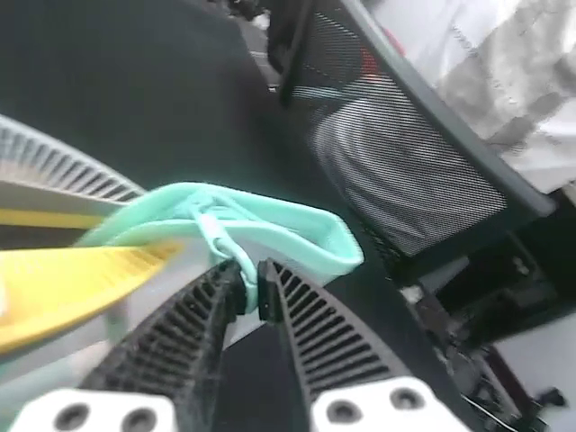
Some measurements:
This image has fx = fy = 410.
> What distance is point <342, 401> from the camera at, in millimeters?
75 mm
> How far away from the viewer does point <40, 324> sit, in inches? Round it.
4 in
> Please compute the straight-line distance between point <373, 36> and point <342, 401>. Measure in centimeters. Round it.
51 cm
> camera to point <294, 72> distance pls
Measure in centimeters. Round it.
69 cm
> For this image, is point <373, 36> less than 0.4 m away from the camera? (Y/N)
N
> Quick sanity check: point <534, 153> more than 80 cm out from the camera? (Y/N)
N
